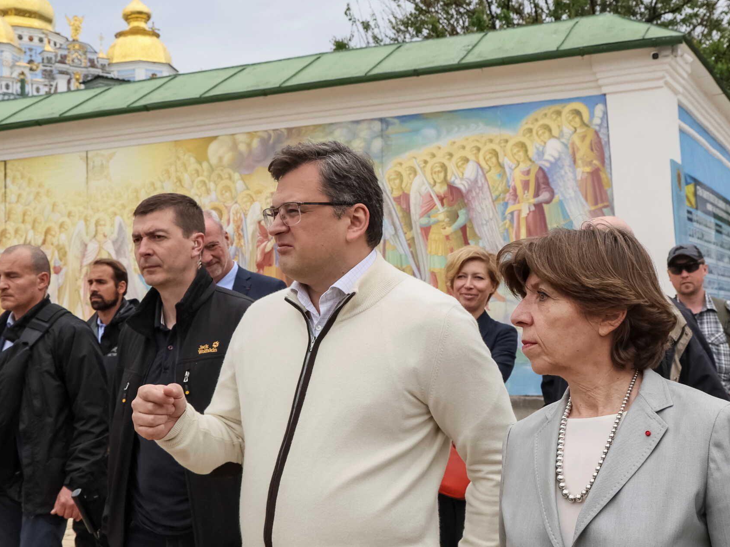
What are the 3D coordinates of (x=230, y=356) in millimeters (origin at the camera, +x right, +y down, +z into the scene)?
(-400, 248, 2979)

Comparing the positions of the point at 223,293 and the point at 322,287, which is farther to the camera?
the point at 223,293

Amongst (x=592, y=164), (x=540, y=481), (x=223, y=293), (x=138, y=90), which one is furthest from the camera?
(x=138, y=90)

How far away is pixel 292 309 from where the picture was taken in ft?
9.23

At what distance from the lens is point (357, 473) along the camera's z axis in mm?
2477

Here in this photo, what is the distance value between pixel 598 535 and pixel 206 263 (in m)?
4.09

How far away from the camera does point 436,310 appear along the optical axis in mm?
2638

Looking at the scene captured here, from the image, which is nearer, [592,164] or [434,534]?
[434,534]

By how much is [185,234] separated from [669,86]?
9.08m

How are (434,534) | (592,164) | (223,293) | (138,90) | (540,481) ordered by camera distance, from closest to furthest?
(540,481) → (434,534) → (223,293) → (592,164) → (138,90)

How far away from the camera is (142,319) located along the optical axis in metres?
3.61

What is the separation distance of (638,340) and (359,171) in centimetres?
99

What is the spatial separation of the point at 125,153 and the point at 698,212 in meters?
8.20

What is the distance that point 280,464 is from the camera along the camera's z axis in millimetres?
2554

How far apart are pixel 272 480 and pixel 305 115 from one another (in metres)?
11.3

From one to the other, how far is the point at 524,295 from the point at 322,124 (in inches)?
446

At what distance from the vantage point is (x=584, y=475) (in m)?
2.07

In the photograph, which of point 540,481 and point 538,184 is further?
point 538,184

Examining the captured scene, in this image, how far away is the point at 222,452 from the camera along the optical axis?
2908 millimetres

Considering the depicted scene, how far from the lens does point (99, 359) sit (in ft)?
14.8

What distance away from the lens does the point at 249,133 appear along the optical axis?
1396 centimetres

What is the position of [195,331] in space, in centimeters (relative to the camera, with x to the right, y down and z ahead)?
(-60, 21, 355)

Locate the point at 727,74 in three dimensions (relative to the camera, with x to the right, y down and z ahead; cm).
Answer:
(948, -520, 2620)
